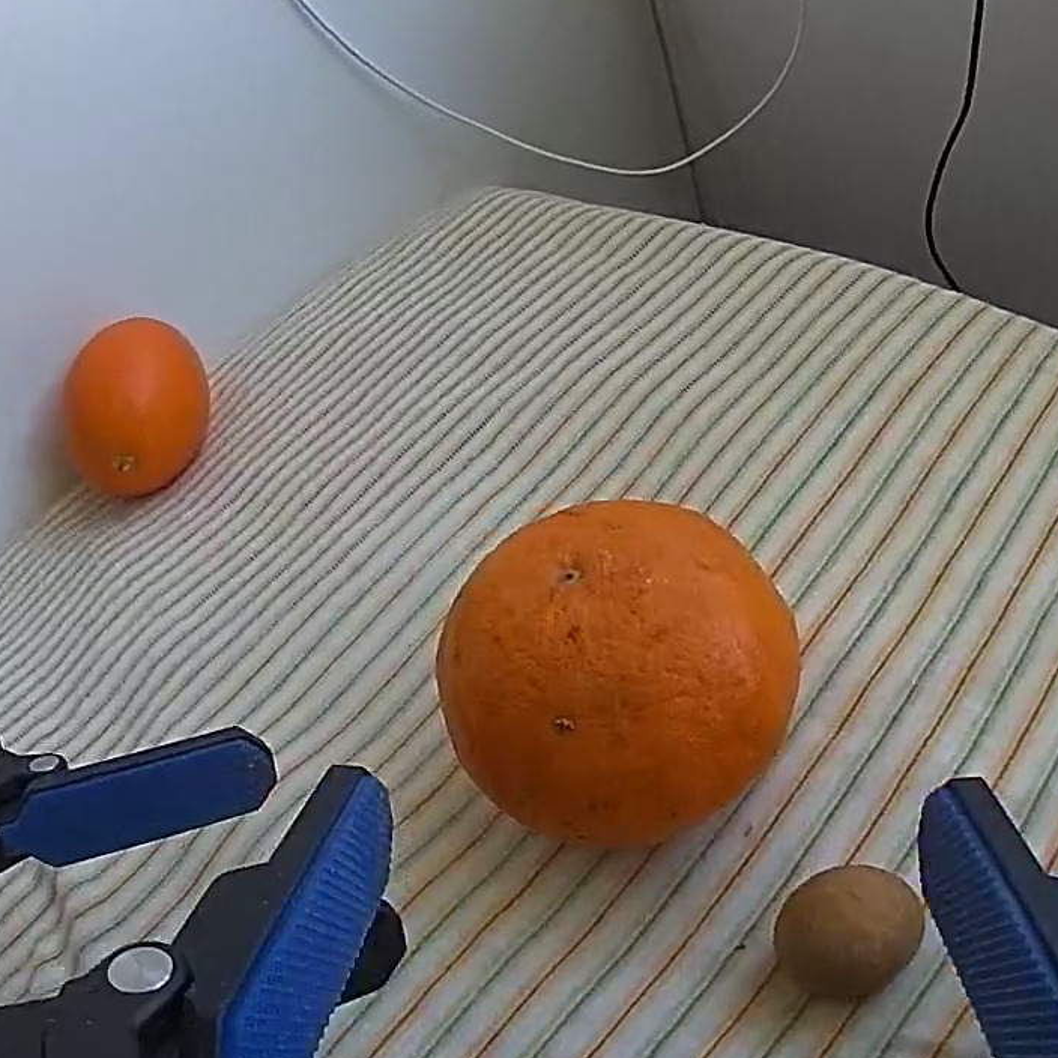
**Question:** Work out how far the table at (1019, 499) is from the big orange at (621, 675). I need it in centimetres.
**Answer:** 12.8

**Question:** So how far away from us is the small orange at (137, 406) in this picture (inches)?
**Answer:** 11.8

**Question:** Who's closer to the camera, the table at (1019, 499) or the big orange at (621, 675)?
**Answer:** big orange

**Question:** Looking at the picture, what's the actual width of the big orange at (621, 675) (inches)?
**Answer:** 2.7

